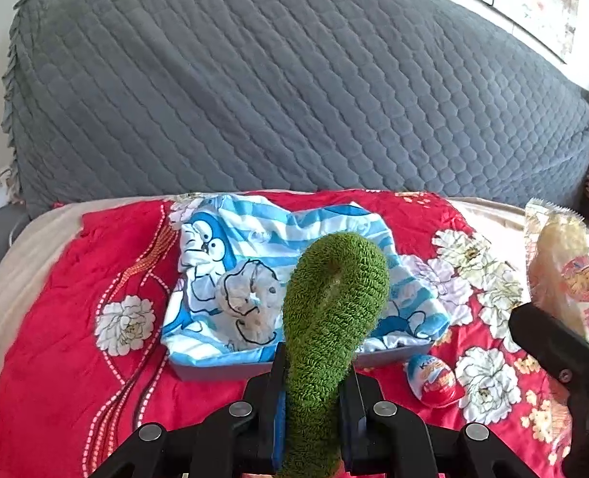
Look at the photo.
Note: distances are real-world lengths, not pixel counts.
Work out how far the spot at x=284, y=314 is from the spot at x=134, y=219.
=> Looks like 48.6 centimetres.
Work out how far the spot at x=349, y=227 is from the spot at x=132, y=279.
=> Looks like 32.6 centimetres.
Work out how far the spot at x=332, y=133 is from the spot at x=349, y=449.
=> Looks like 66.1 centimetres.
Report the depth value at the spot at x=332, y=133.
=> About 64.8 centimetres from the camera.
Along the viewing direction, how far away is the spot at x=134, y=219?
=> The depth is 49.1 centimetres.
